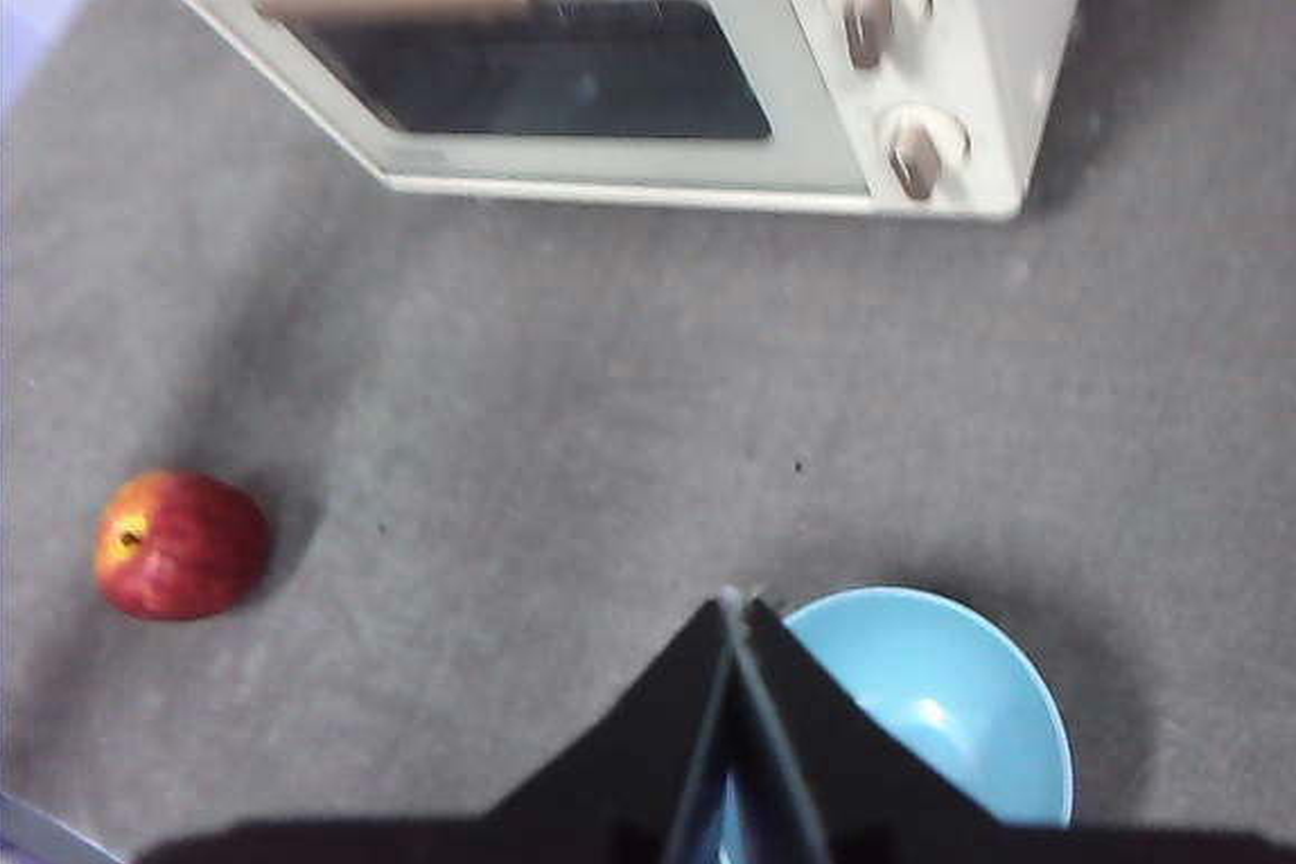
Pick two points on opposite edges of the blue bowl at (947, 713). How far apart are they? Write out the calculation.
Real size ≈ 9.7 cm
Edge pixels: (851, 589), (1069, 808)
Apparent size = sqrt((1069 - 851)^2 + (808 - 589)^2) = 309 px
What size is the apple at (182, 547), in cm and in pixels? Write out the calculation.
Real size ≈ 7.3 cm
Edge pixels: (182, 470), (182, 619)
Apparent size = 619 - 470 = 149 px
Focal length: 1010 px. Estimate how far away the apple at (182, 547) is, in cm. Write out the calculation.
Distance = focal length * real size / apparent size = 1010 * 7.3 / 149 = 49.5 cm
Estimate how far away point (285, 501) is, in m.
0.548
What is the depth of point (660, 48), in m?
0.406
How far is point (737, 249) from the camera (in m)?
0.515
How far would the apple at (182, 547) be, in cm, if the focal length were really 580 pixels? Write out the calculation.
Distance = focal length * real size / apparent size = 580 * 7.3 / 149 = 28.4 cm
